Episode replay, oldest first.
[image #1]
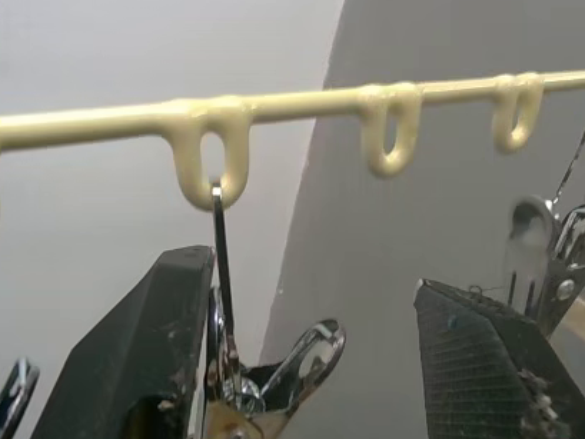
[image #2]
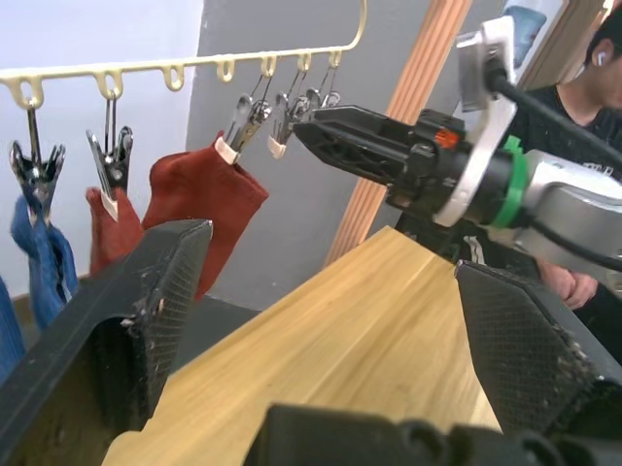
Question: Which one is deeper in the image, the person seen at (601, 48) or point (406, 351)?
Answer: The person seen at (601, 48), by depth.

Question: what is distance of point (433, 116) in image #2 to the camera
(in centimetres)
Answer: Approximately 22.9cm.

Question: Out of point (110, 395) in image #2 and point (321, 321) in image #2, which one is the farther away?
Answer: point (321, 321) in image #2

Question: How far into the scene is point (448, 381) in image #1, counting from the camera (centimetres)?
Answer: Its depth is about 8.6cm.

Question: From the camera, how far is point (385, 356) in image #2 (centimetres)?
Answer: Depth: 40.6cm.

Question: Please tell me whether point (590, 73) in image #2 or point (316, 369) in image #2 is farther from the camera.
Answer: That's point (590, 73) in image #2.

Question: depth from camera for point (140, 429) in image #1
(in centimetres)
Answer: Estimated at 6.1cm.

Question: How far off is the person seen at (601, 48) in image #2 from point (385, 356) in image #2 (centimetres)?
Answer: About 90.0cm.

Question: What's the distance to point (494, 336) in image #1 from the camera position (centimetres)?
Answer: 7.7cm.

